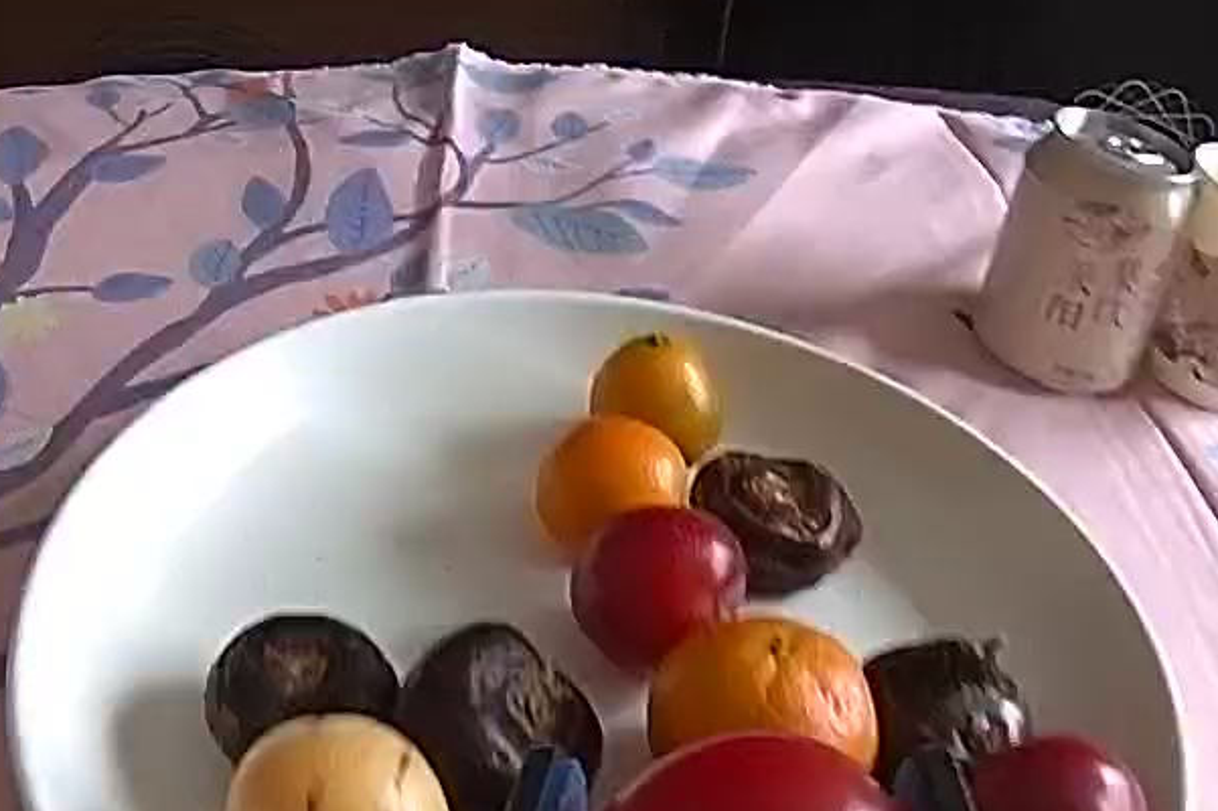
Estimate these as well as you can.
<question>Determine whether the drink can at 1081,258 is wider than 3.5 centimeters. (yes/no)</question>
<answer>Yes.</answer>
